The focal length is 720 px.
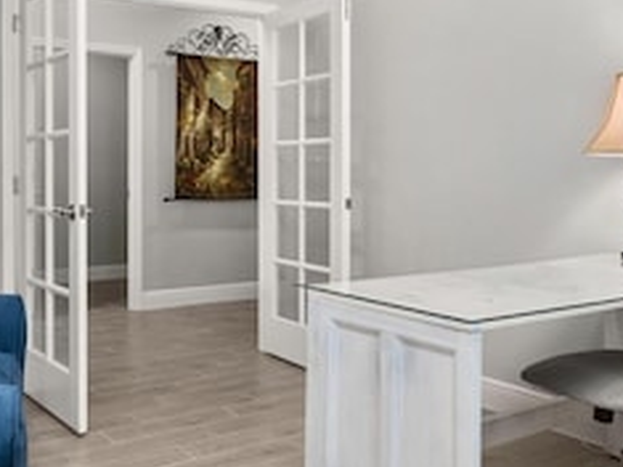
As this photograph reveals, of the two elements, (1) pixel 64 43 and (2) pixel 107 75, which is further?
(2) pixel 107 75

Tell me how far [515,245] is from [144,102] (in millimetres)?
3694

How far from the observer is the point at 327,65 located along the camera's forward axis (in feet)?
12.9

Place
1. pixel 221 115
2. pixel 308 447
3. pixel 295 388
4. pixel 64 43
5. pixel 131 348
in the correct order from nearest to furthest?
1. pixel 308 447
2. pixel 64 43
3. pixel 295 388
4. pixel 131 348
5. pixel 221 115

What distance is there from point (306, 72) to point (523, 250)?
4.97 ft

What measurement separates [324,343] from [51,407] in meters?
1.73

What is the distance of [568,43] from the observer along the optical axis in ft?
10.3

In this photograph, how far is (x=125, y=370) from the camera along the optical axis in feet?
12.7

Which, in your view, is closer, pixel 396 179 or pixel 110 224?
pixel 396 179

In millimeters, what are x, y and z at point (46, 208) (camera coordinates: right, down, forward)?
(-1228, -118, 3134)

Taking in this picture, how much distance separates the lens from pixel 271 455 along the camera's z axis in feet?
9.15

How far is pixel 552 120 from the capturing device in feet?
10.5

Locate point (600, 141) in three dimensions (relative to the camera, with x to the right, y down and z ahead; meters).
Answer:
(0.97, -0.32, 2.61)

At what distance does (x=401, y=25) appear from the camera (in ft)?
12.6

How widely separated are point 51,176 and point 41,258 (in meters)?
0.43

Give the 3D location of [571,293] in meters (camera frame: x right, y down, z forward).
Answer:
(0.68, 0.15, 2.06)

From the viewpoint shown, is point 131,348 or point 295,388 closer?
point 295,388

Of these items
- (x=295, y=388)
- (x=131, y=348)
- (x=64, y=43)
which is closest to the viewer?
(x=64, y=43)

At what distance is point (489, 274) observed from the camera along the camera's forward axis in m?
2.38

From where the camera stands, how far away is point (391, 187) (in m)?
3.94

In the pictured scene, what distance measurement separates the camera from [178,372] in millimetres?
3847

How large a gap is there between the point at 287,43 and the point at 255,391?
196 centimetres

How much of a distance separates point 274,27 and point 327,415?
2.74 metres
